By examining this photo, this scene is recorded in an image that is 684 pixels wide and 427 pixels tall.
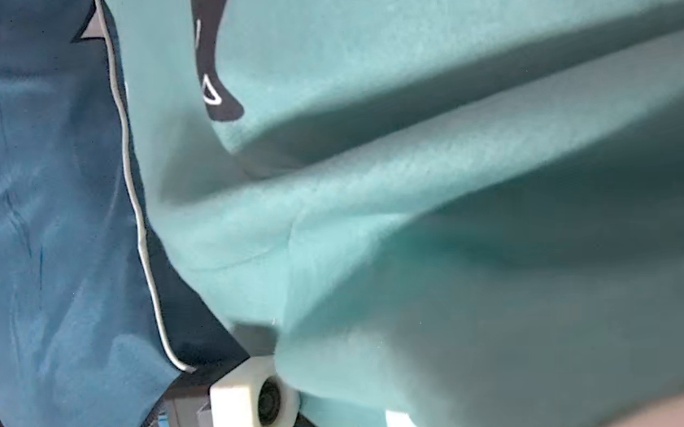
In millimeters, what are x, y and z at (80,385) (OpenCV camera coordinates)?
(-154, 98, 398)

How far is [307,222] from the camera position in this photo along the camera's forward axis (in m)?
0.150

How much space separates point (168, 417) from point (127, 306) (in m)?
0.152

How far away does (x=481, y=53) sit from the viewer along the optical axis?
0.361ft

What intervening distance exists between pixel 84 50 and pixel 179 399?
281 millimetres

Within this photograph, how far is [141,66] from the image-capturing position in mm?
254

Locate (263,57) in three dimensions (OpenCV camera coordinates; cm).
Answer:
(-2.0, -4.0, 15.8)

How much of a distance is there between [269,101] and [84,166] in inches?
10.94

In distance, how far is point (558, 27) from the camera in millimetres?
98

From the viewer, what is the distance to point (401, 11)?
0.393ft

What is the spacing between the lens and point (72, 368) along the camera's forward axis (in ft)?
1.302

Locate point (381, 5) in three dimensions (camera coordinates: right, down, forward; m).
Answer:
(0.010, -0.044, 0.123)

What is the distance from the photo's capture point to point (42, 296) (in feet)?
1.312

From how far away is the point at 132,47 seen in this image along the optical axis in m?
0.260

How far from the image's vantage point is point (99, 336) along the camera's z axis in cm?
38.6
